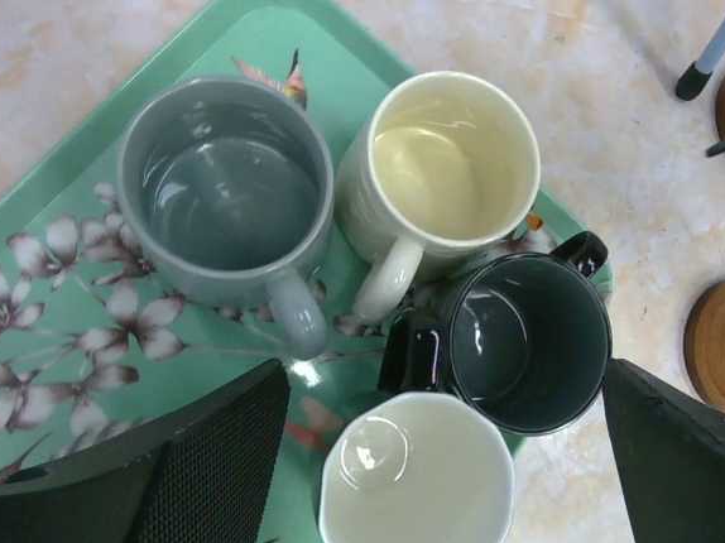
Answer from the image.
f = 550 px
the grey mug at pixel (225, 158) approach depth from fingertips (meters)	0.180
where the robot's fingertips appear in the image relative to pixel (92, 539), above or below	above
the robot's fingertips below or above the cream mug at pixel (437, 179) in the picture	below
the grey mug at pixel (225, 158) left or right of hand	left
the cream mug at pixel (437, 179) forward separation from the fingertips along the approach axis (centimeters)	20.5
